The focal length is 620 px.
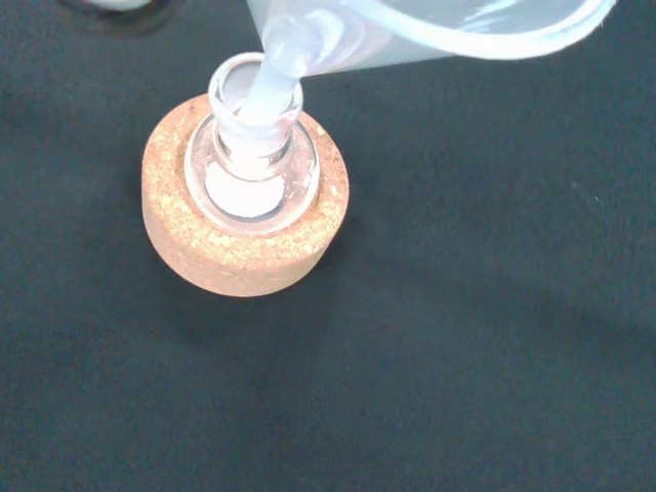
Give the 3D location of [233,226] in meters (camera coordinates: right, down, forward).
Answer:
(-0.036, -0.008, 0.229)

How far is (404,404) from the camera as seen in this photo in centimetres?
25.0

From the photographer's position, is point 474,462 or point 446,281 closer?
point 474,462

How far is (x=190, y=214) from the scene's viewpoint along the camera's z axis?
8.89 inches

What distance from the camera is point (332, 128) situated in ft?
0.97

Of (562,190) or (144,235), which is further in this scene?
(562,190)

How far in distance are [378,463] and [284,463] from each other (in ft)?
0.12

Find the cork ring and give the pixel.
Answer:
(244, 251)

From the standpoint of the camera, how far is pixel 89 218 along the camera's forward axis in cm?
24.5

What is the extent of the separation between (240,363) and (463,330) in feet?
0.32

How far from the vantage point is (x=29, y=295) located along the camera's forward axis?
228 mm

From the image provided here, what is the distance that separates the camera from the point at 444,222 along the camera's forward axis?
0.29 meters

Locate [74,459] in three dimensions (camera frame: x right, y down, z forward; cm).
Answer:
(-8.6, 7.1, 21.1)

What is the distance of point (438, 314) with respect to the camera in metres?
0.27

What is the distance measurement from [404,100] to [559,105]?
0.09 meters

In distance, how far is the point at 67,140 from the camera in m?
0.26

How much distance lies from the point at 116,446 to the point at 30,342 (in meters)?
0.05

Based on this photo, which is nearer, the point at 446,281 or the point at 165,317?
the point at 165,317
